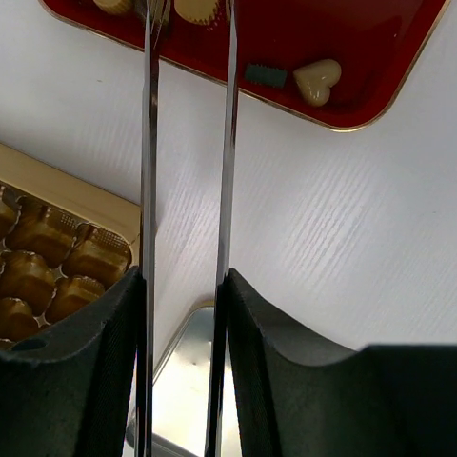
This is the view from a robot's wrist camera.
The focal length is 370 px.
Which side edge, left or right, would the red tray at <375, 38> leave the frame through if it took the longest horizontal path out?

left

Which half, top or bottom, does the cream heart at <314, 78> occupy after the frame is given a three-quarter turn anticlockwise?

bottom

